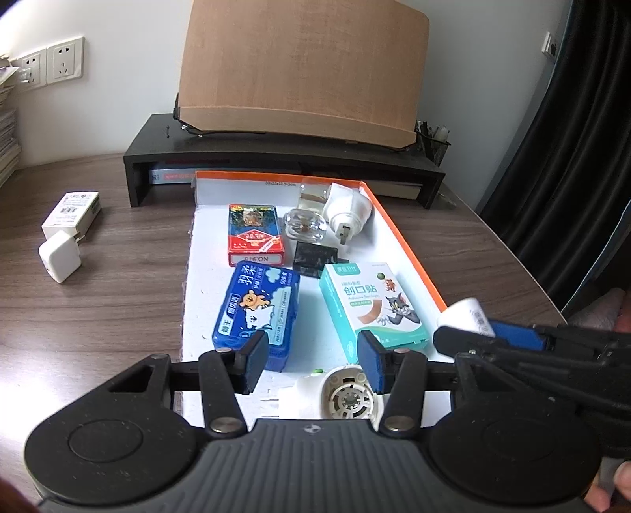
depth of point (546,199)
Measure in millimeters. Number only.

619

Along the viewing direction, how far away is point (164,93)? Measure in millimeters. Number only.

407

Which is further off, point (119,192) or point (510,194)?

point (510,194)

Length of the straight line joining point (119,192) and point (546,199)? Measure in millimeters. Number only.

980

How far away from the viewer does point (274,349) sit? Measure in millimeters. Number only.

201

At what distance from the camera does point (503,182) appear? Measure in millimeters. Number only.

731

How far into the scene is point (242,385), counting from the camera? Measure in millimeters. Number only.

99

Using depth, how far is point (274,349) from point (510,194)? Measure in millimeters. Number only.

869

